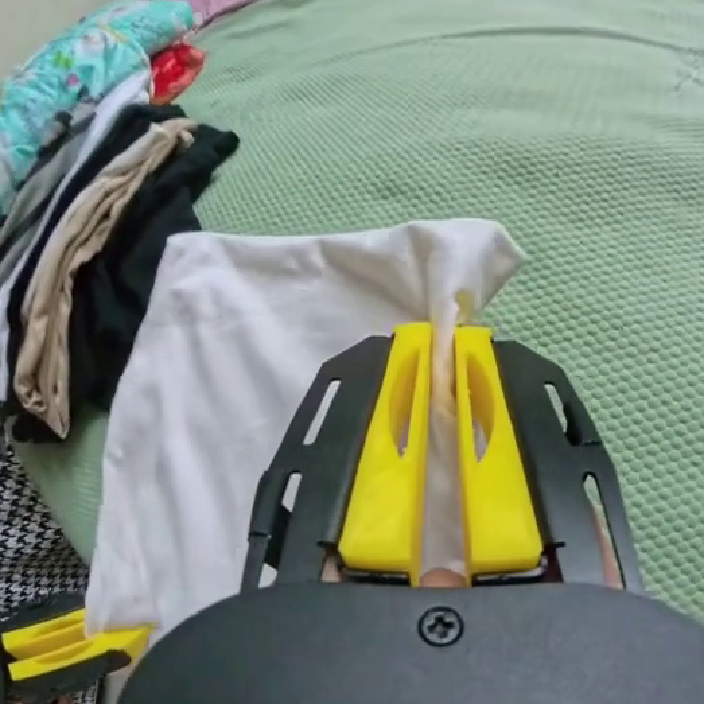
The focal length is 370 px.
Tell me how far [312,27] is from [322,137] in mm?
318

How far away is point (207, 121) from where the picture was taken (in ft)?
1.34

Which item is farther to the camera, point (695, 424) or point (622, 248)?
point (622, 248)

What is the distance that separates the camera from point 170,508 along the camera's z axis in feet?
0.81

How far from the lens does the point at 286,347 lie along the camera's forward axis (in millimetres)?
236

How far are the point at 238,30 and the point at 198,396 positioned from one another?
0.71 meters

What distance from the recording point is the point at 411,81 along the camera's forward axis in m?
0.30

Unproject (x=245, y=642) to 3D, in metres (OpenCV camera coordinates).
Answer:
(-0.019, 0.043, 0.047)

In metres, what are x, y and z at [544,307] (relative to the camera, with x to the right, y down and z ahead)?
(0.108, -0.025, 0.191)

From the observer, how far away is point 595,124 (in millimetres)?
214

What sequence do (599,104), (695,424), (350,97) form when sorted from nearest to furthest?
(695,424)
(599,104)
(350,97)

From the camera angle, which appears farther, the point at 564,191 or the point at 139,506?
the point at 139,506

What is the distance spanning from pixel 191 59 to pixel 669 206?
0.77 m

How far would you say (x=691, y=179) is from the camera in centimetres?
17.3

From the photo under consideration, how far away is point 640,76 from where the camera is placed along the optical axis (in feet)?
0.71

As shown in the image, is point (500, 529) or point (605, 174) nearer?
point (500, 529)

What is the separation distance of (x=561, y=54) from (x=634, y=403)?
346 mm

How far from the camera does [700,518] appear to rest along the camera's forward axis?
0.12 metres

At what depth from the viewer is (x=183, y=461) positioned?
0.827 ft

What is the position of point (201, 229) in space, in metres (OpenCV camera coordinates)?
(-0.135, -0.103, 0.313)

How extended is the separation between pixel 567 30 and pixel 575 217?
29.0 centimetres

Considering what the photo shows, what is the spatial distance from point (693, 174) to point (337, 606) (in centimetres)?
31.9

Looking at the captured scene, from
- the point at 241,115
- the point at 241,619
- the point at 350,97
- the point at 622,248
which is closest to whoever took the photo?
the point at 241,619
